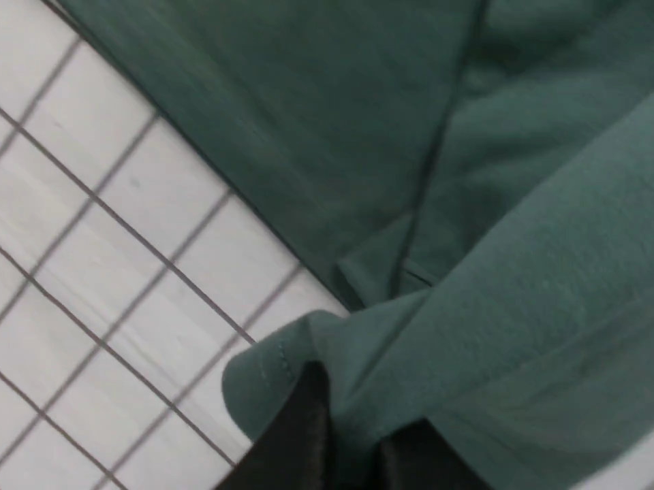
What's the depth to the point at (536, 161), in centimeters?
22.1 cm

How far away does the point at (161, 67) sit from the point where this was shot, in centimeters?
24.0 cm

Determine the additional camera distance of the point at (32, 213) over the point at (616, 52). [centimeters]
4.3 cm

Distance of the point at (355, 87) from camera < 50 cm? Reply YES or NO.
YES

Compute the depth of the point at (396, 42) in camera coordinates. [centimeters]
22.7 cm

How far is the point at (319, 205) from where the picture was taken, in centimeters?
24.1 cm

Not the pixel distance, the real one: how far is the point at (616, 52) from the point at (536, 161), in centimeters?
4.7 cm

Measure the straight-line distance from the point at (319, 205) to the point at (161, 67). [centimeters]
8.1 cm

